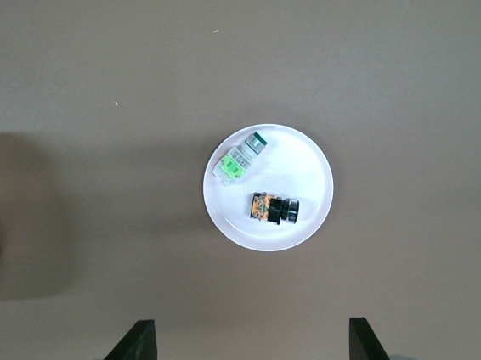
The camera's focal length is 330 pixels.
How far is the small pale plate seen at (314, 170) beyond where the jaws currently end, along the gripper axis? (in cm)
31.8
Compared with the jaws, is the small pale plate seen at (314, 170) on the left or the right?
right
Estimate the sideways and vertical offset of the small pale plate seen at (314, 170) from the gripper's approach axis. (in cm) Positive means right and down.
(7.3, -7.3)
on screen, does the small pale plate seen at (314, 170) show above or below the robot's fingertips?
above
